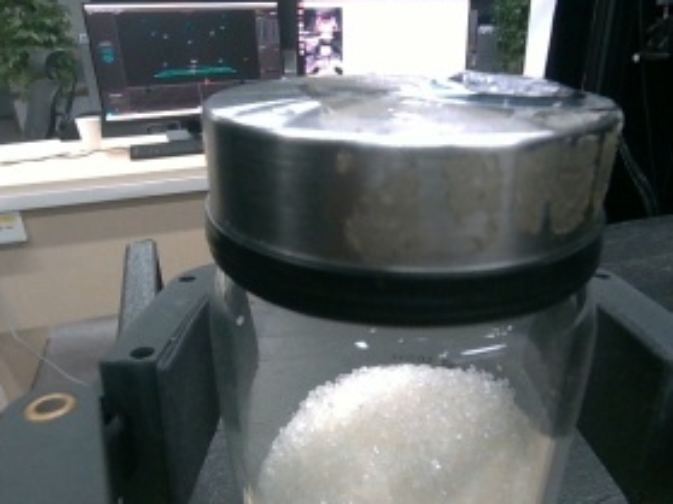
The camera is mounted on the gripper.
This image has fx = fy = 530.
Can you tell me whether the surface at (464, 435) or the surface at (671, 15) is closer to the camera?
The nearer to the camera, of the surface at (464, 435) and the surface at (671, 15), is the surface at (464, 435).
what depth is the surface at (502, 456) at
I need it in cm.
The distance from the camera to the surface at (502, 456) is 6.8 centimetres.
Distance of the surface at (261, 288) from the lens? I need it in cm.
The camera is separated from the surface at (261, 288) by 6.4 centimetres.
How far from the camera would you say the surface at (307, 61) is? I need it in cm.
From where the picture was taken, the surface at (307, 61) is about 206.0 centimetres away.
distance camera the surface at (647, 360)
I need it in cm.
The depth at the surface at (647, 360) is 7.2 centimetres.
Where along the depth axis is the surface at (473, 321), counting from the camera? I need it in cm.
Measured from the camera, the surface at (473, 321) is 6.0 centimetres away.
